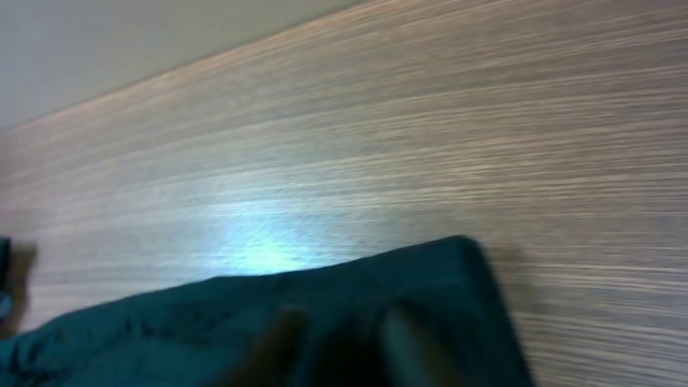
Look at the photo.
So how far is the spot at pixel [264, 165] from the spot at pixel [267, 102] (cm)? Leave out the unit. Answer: 6.1
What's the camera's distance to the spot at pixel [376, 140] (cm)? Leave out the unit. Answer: 24.3
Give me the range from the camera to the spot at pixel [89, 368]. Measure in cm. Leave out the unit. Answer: 29.3
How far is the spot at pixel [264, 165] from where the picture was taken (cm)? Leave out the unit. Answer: 28.2
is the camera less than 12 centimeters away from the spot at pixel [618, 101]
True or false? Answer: False
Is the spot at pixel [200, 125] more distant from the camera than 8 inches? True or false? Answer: True
